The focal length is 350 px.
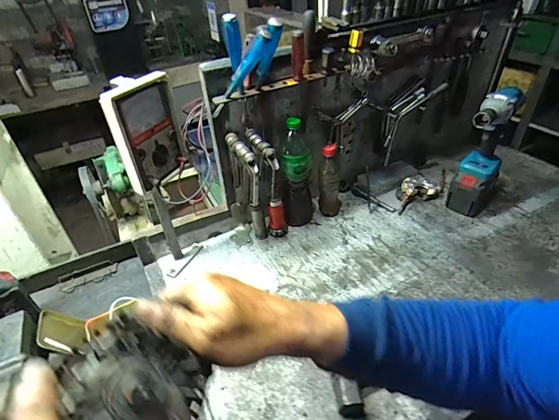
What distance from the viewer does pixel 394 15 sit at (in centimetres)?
77.1

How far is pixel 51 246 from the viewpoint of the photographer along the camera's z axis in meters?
1.18

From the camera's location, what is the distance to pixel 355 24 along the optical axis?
73.6 centimetres

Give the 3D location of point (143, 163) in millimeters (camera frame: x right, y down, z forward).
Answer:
(-233, -80, 595)

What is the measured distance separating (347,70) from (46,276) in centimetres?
80.3

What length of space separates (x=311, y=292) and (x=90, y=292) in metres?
0.50

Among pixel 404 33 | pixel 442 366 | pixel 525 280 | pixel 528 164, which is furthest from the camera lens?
pixel 528 164

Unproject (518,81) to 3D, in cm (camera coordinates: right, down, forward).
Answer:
(116.6, -62.8, 169.8)

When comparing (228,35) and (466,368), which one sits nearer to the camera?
(466,368)

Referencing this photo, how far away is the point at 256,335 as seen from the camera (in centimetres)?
27.4

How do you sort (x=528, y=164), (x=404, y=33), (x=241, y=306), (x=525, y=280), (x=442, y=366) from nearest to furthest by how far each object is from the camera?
(x=241, y=306) < (x=442, y=366) < (x=525, y=280) < (x=404, y=33) < (x=528, y=164)

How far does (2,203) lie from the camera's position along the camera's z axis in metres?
0.78

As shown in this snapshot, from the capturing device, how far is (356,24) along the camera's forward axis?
0.74 metres

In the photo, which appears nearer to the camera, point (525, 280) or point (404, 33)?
point (525, 280)

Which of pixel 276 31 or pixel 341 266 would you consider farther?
pixel 341 266

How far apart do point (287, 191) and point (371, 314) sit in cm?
51.3

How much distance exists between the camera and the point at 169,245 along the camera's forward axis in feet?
2.62

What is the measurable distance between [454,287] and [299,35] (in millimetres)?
578

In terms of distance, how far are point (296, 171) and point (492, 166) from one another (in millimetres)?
455

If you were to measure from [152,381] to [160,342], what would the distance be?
0.03 metres

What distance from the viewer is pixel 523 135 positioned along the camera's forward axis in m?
1.65

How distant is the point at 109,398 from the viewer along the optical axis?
0.21 meters

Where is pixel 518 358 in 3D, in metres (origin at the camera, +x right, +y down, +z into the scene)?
(0.207, 0.128, 0.302)
